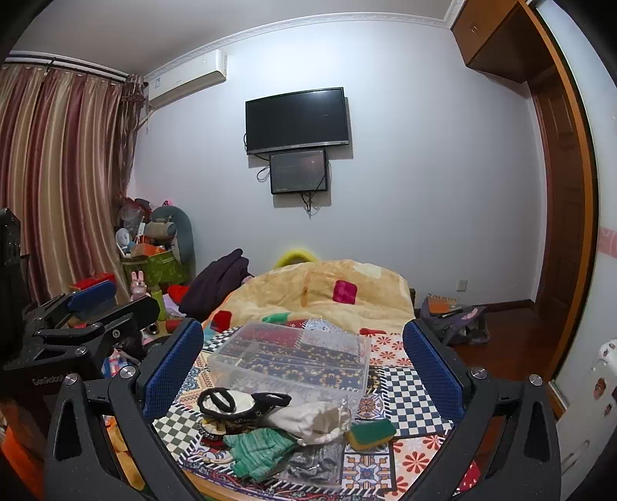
Prompt: is point (x=405, y=229) behind point (x=246, y=376) depth-wise
Response: Yes.

Prompt: is point (x=137, y=185) behind point (x=474, y=221) depth-wise
Response: Yes.

Prompt: Tell me the distance from the viewpoint to point (x=119, y=232). [metres] Round it.
Response: 1.7 meters.

Prompt: Could you estimate how far point (x=368, y=245) is from the camera? [metres] Round it.
Response: 1.6 meters.

Prompt: Is the separation between point (x=145, y=146) and the camera under 4 meters?
Response: Yes.

Prompt: Tell me the distance between point (x=137, y=185) and point (x=145, y=146). [metres] Round it.
Response: 0.4 meters.

Prompt: Not the pixel distance, the real one: how far is point (x=246, y=376) from point (x=474, y=221)? [metres] Round it.
Response: 1.8 meters.

